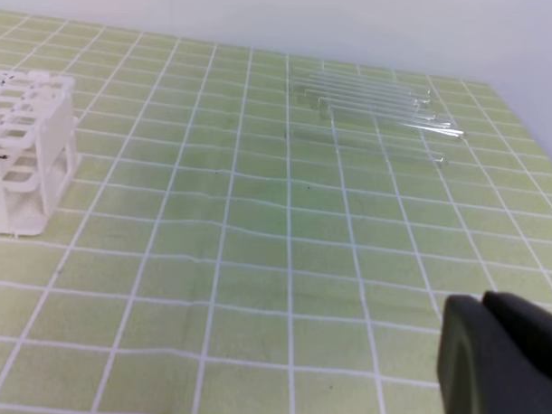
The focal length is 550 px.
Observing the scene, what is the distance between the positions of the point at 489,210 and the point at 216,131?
0.833 feet

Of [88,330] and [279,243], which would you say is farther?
[279,243]

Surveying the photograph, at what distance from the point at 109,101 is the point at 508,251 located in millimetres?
384

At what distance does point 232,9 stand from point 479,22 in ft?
1.055

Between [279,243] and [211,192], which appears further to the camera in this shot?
[211,192]

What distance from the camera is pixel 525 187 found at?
0.522 m

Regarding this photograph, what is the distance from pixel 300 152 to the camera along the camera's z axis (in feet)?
1.687

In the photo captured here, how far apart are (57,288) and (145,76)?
1.149 feet

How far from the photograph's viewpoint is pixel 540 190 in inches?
20.50

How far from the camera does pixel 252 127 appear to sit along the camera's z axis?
543 mm

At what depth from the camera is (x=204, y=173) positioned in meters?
0.454

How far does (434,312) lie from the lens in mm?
351

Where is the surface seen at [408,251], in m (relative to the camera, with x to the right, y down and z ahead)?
(0.097, 0.033, 0.403)

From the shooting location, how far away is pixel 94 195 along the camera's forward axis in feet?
1.317

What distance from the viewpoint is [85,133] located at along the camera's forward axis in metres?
0.479

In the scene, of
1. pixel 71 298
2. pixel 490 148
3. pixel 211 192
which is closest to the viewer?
pixel 71 298

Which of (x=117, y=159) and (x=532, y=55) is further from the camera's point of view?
(x=532, y=55)

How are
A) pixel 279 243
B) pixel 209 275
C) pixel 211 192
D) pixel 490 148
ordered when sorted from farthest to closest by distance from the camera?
pixel 490 148
pixel 211 192
pixel 279 243
pixel 209 275

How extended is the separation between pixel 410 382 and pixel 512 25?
59.3 centimetres

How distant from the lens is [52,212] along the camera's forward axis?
376 mm

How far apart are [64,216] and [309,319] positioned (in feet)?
0.594

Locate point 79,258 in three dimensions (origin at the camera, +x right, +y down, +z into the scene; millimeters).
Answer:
(-122, 32, 341)

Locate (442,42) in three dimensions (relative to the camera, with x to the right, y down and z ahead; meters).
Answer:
(0.223, -0.220, 0.748)
